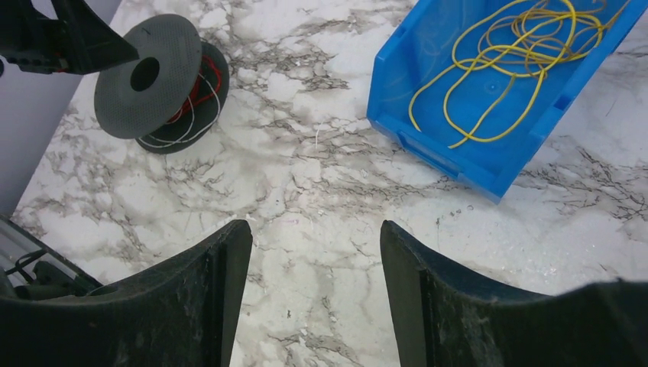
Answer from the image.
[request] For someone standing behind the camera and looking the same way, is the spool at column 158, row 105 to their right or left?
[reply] left
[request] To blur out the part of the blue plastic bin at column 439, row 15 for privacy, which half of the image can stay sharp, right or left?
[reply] left
